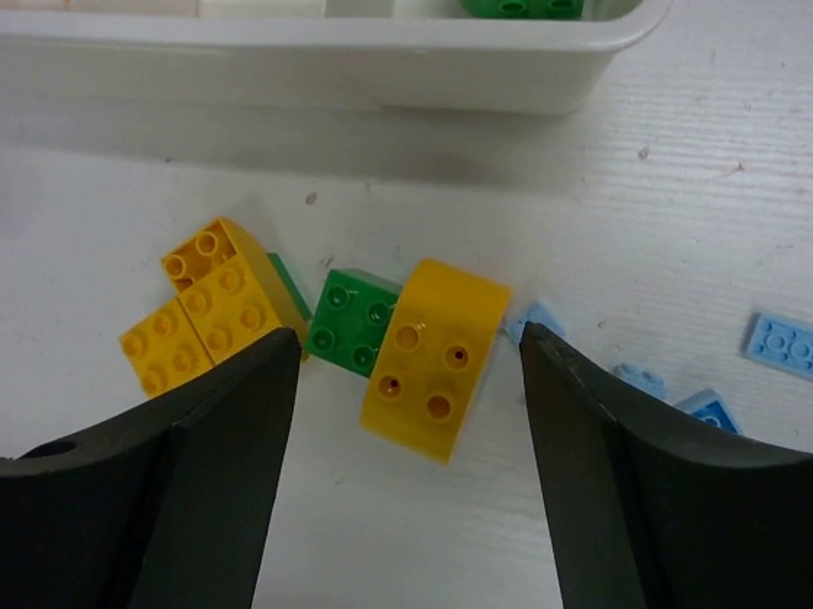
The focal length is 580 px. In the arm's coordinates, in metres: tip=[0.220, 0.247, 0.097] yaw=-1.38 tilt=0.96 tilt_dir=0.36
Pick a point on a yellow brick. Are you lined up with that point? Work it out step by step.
Yellow brick: pixel (233, 295)
Spot straight below the gripper: (432, 332)
Offset right in the image ≈ -0.079 m
Offset up in the image ≈ 0.012 m
Image right, in the arm's axes = (cos(yaw), sin(yaw)) = (cos(-1.38), sin(-1.38)) = (0.190, -0.982)
Image up, in the arm's axes = (-sin(yaw), cos(yaw)) = (0.982, 0.190)
Move = offset right × image right + offset up × image up = -0.079 × (0.190, -0.982) + 0.012 × (0.982, 0.190) = (-0.003, 0.080) m
Target = tip + move = (0.220, 0.247) + (-0.003, 0.080) = (0.217, 0.327) m
Distance to move = √((-0.003)² + 0.080²) = 0.080 m
Lined up (within 0.02 m)? 0.080 ≥ 0.02, so no
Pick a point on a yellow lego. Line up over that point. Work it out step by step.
Yellow lego: pixel (450, 310)
Spot straight below the gripper: (432, 332)
Offset right in the image ≈ 0.004 m
Offset up in the image ≈ 0.007 m
Image right, in the arm's axes = (cos(yaw), sin(yaw)) = (cos(-1.38), sin(-1.38)) = (0.190, -0.982)
Image up, in the arm's axes = (-sin(yaw), cos(yaw)) = (0.982, 0.190)
Move = offset right × image right + offset up × image up = 0.004 × (0.190, -0.982) + 0.007 × (0.982, 0.190) = (0.008, -0.003) m
Target = tip + move = (0.220, 0.247) + (0.008, -0.003) = (0.228, 0.244) m
Distance to move = √(0.008² + (-0.003)²) = 0.009 m
Already lined up (within 0.02 m)? 0.009 < 0.02, so yes
